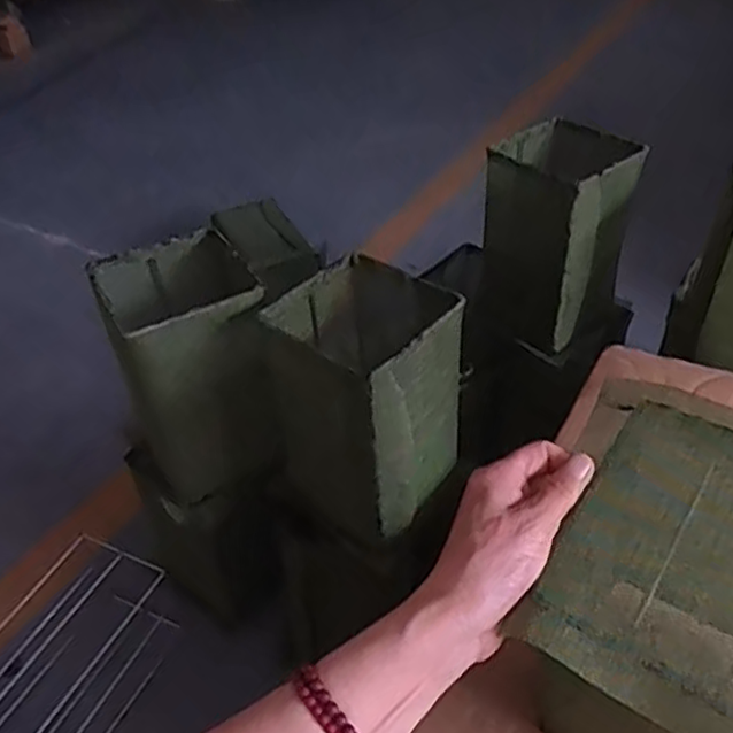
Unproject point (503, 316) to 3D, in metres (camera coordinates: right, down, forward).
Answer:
(0.186, -0.068, 1.004)

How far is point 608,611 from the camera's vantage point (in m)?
0.359

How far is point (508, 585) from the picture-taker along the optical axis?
366 mm

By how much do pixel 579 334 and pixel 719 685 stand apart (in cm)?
71.0

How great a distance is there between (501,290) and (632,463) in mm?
616

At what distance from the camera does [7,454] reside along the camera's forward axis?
1430mm

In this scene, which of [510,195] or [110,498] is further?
[110,498]

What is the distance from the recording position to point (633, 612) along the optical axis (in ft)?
1.173

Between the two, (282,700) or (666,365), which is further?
(666,365)

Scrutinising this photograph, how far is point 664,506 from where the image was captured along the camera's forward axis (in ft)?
1.276

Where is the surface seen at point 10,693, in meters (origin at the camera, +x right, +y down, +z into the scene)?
(-0.427, 0.392, 0.888)

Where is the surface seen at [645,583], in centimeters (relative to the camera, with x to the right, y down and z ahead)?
(13.8, 10.7, 36.6)

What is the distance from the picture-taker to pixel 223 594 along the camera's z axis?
98.1 cm

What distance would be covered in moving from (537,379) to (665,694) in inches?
27.54

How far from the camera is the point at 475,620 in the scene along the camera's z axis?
36.0 centimetres

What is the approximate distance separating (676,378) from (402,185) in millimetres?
1411

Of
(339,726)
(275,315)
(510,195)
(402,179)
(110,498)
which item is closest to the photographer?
(339,726)

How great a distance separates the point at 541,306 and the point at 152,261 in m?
0.493

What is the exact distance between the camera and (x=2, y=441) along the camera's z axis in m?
1.445

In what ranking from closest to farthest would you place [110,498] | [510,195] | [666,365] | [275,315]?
[275,315] < [666,365] < [510,195] < [110,498]

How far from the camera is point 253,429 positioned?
81.5 centimetres

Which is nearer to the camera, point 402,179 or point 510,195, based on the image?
point 510,195

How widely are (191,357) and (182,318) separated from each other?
0.165 feet
